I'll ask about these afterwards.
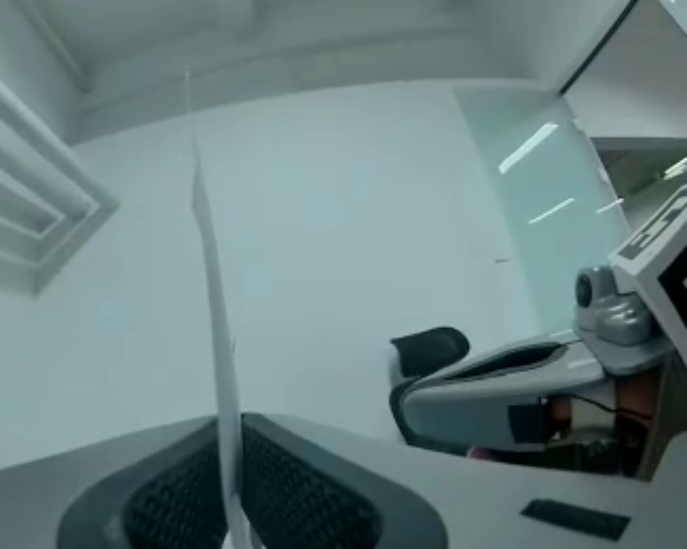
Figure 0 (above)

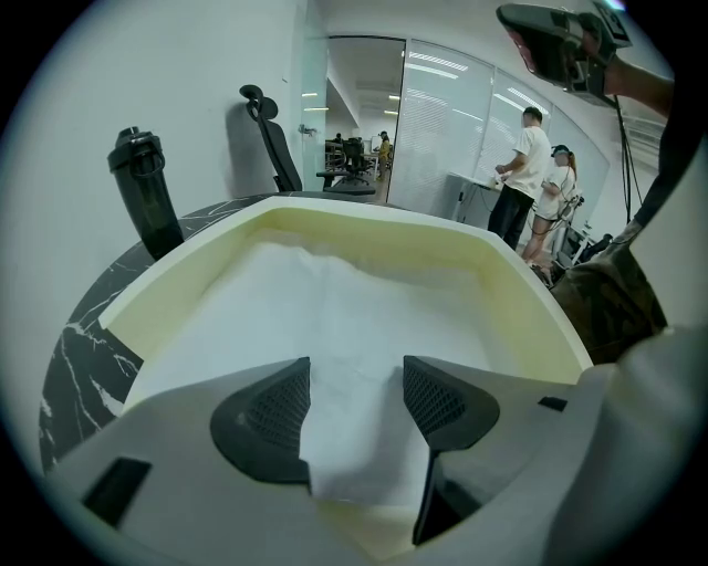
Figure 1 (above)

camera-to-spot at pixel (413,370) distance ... 0.08 m
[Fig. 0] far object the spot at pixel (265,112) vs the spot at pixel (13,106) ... the spot at pixel (265,112)
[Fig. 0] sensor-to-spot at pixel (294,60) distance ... 1.87 m
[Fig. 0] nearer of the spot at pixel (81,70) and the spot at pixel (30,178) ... the spot at pixel (30,178)
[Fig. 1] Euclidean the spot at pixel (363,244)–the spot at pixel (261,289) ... 0.11 m
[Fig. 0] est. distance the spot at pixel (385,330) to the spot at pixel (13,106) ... 1.68 m
